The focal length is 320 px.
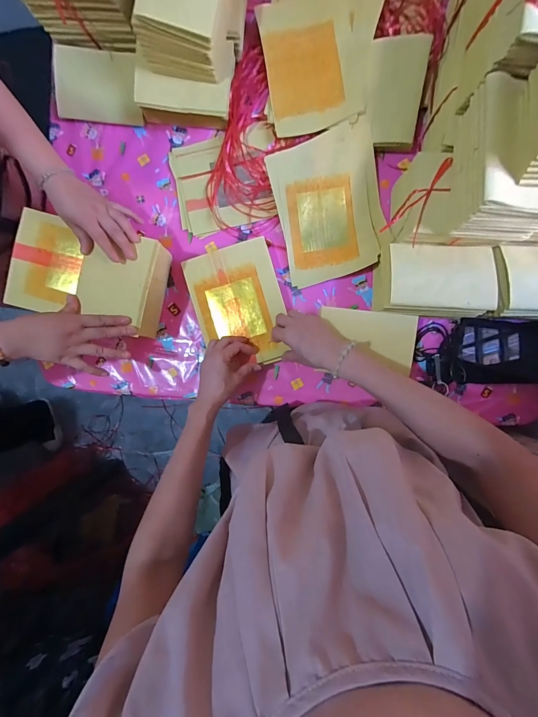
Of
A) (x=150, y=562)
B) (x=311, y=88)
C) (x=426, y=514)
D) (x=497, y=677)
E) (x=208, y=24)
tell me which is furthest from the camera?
(x=311, y=88)

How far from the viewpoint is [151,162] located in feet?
2.044

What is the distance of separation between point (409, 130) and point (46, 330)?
2.222 ft

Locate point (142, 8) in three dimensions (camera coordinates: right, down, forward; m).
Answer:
(-0.177, -0.493, 0.454)

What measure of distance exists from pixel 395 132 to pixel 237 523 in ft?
2.191

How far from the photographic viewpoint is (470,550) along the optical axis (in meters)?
0.211

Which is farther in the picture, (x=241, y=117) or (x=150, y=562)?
(x=241, y=117)

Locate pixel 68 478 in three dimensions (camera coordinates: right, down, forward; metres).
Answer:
(-0.723, 0.433, 1.164)

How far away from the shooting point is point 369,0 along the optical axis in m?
0.551

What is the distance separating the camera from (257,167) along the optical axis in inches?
23.49

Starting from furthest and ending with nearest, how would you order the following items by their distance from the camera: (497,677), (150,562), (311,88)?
(311,88), (150,562), (497,677)

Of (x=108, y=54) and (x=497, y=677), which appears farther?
(x=108, y=54)

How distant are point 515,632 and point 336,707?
10.1 centimetres

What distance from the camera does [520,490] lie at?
303 millimetres

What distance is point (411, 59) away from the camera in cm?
52.7

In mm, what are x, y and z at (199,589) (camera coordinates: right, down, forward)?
(-51, 170, 237)

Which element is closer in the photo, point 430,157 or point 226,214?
point 430,157

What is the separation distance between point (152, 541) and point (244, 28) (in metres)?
0.856

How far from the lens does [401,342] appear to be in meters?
0.544

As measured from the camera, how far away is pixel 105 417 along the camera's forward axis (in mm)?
1413

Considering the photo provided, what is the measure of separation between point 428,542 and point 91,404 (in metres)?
1.479

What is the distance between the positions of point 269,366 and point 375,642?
47.3 centimetres

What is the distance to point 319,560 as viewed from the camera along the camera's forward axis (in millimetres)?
226
